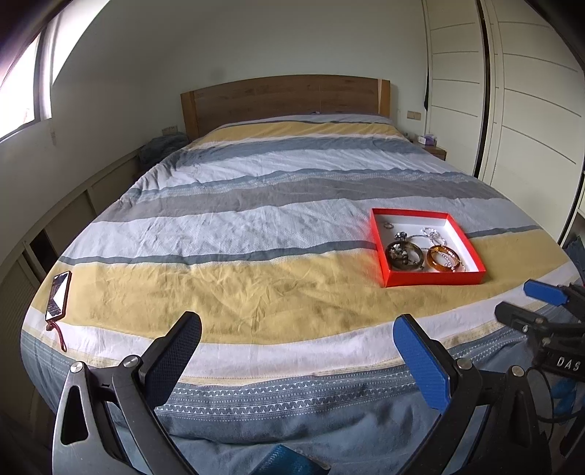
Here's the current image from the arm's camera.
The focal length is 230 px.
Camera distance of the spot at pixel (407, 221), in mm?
around 483 millimeters
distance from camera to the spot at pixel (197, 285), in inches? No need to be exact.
around 14 inches
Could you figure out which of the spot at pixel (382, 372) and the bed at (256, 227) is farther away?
the bed at (256, 227)
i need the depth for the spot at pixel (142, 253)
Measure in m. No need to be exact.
around 0.42 meters
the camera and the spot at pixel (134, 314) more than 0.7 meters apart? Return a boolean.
false
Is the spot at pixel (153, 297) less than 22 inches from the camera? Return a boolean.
true
